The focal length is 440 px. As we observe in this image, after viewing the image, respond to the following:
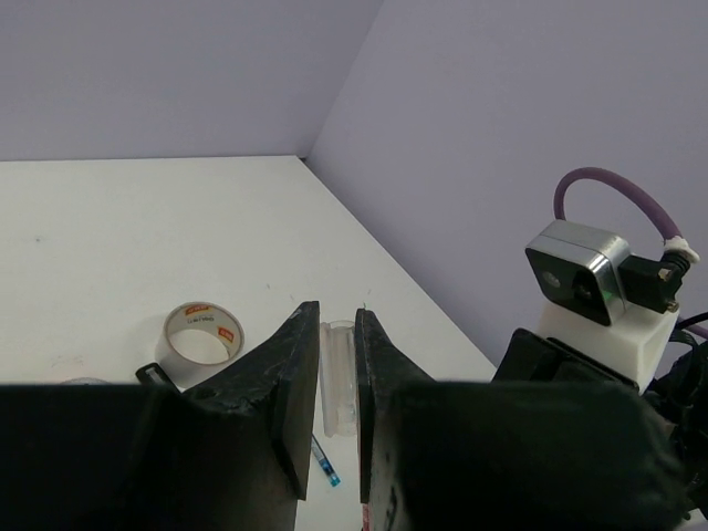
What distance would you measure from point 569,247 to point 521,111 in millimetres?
545

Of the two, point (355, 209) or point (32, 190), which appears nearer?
point (32, 190)

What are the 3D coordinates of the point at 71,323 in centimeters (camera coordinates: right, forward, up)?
(-29.1, 44.3, -5.6)

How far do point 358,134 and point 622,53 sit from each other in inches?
17.88

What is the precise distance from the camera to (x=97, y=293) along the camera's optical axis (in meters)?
0.480

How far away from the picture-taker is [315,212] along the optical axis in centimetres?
81.2

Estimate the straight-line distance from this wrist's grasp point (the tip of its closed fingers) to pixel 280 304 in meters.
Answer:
0.464

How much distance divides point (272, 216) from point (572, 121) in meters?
0.484

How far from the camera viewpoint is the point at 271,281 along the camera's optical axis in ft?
2.053

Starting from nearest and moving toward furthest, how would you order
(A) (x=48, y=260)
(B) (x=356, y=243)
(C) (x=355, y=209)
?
(A) (x=48, y=260)
(B) (x=356, y=243)
(C) (x=355, y=209)

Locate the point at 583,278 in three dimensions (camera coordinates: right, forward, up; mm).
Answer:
(101, 191, -4)

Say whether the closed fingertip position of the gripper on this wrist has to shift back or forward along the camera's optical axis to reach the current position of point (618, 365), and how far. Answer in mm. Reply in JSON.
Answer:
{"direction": "forward", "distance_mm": 44}

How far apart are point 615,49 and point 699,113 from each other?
134 millimetres

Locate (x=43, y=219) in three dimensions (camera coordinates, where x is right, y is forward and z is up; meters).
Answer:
(-0.372, 0.515, 0.060)

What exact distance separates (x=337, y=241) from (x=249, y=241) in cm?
17.3

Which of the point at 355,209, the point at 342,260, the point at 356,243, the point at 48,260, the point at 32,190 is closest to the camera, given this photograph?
the point at 48,260

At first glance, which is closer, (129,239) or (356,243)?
(129,239)

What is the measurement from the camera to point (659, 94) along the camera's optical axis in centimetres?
55.3

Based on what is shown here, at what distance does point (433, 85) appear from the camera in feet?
2.437

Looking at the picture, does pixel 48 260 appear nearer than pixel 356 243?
Yes

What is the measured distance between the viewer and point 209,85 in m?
0.663

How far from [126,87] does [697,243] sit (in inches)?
30.86

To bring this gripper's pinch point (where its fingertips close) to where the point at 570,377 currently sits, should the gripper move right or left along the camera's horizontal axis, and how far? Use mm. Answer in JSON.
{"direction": "right", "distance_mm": 101}

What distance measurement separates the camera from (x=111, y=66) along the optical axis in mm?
546

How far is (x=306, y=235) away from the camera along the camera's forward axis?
2.449 ft

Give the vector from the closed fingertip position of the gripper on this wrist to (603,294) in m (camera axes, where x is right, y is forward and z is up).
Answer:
(0.115, 0.039, 0.005)

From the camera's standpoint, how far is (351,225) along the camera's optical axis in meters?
0.838
